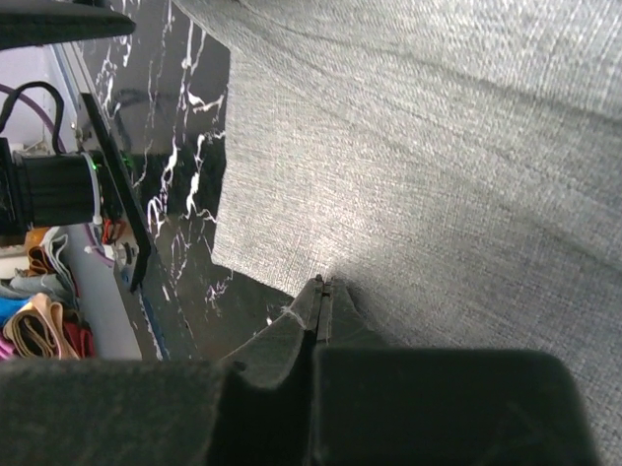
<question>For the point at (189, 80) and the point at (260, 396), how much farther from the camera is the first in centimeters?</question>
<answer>around 19.5 cm</answer>
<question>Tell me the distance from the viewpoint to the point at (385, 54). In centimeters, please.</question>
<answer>around 11.9 cm</answer>
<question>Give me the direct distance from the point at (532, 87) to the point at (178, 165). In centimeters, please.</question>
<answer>around 22.2 cm</answer>
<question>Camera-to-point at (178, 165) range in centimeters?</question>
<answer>around 26.8 cm</answer>
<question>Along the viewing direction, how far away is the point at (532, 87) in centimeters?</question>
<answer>around 8.6 cm</answer>
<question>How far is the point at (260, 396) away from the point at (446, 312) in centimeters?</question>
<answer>around 8.2 cm</answer>
